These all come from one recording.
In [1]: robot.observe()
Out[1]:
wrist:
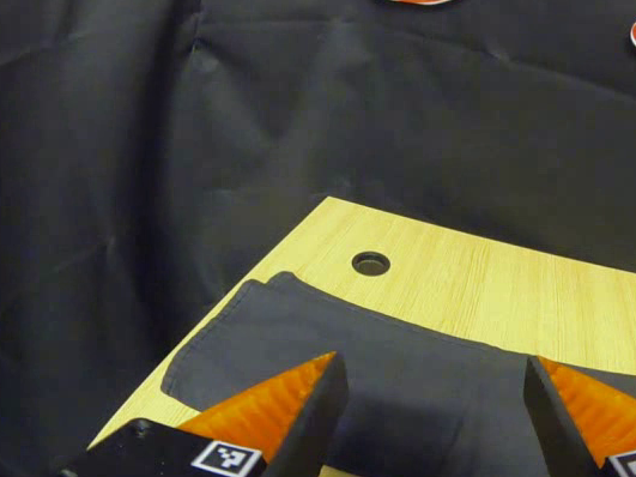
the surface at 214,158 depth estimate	31in.
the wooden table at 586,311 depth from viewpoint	17in.
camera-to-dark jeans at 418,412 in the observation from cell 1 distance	12in.
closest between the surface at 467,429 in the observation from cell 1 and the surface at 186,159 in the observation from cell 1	The surface at 467,429 in the observation from cell 1.
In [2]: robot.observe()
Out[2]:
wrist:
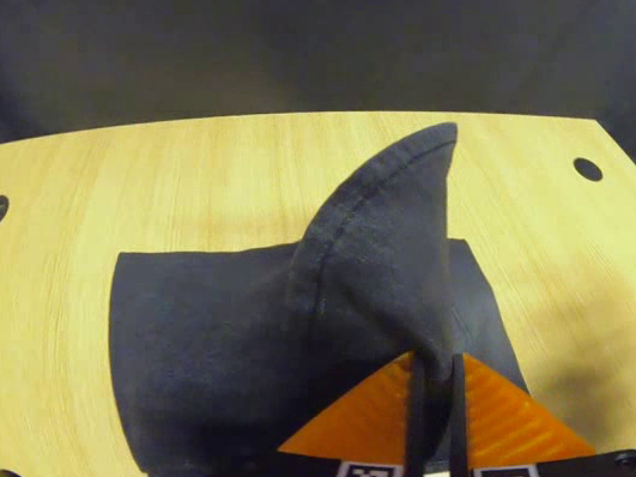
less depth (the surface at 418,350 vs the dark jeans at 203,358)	The surface at 418,350.
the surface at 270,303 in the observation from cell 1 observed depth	17in.
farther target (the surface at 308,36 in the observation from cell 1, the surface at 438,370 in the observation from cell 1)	The surface at 308,36 in the observation from cell 1.
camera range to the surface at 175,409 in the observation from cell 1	13in.
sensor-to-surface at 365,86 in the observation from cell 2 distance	17in.
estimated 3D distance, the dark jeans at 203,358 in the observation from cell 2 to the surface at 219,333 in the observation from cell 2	1in.
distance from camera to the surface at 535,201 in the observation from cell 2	16in.
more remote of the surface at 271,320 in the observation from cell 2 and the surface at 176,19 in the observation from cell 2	The surface at 176,19 in the observation from cell 2.
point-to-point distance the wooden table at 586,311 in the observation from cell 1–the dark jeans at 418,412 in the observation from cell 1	12in.
